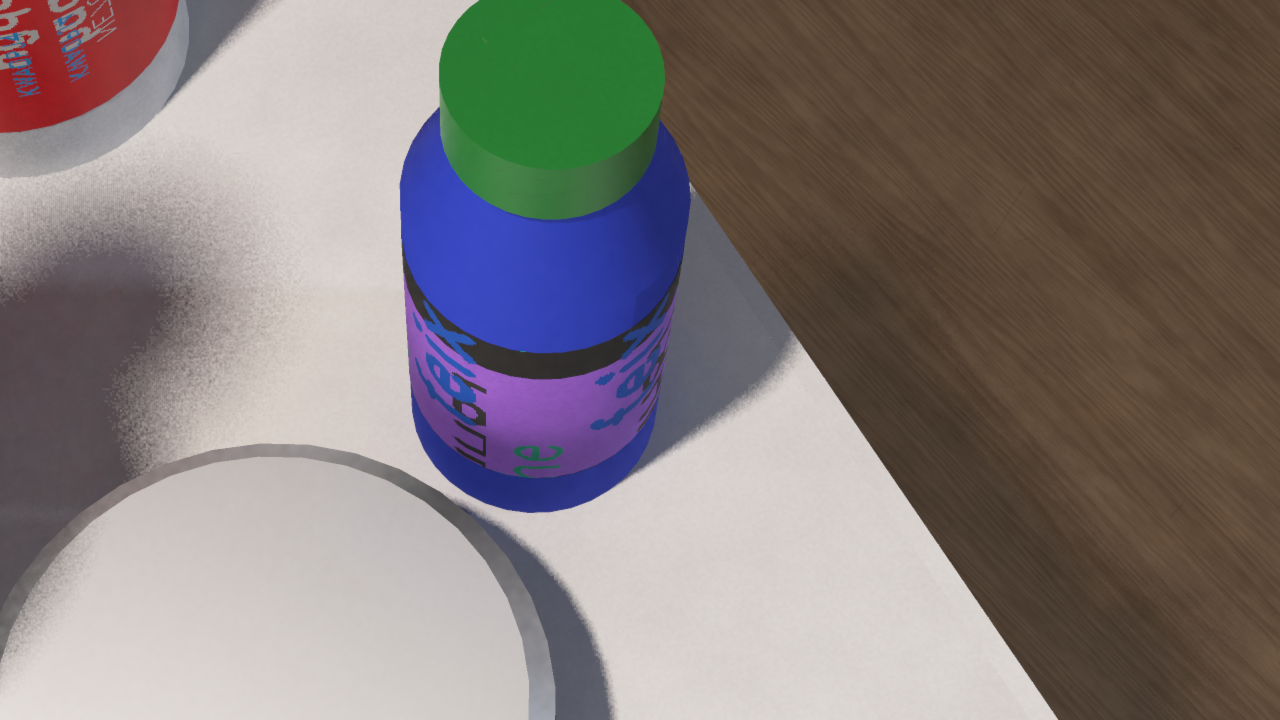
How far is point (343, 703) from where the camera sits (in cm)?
33.0

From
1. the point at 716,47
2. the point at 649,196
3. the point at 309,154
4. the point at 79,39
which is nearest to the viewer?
the point at 649,196

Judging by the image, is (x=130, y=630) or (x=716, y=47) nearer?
(x=130, y=630)

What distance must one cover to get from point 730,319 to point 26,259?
4.87 inches

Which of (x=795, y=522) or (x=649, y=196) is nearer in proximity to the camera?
(x=649, y=196)

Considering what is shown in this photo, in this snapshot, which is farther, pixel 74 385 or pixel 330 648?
pixel 74 385

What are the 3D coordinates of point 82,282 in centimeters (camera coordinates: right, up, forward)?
(-9.7, 1.4, 39.6)

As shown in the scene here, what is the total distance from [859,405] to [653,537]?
149.0 cm

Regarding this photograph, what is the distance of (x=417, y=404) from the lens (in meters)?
0.375

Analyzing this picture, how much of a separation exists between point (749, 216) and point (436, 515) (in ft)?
5.257

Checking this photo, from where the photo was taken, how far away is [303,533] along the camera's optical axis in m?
0.341

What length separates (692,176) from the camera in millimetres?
1948

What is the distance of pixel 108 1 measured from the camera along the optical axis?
0.375 meters

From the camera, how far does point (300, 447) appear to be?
0.350 meters

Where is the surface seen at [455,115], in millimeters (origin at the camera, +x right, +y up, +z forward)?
(-24, 32, 297)

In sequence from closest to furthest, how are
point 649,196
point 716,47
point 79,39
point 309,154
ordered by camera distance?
point 649,196
point 79,39
point 309,154
point 716,47

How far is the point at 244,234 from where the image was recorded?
15.85 inches

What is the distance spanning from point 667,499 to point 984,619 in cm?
5.7

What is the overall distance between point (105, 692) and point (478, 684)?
0.176 feet

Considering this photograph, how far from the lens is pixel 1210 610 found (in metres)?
1.801

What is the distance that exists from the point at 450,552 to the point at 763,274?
5.177 ft

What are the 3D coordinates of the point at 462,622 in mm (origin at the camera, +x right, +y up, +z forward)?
(-26, -39, 336)

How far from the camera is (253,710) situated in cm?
32.8
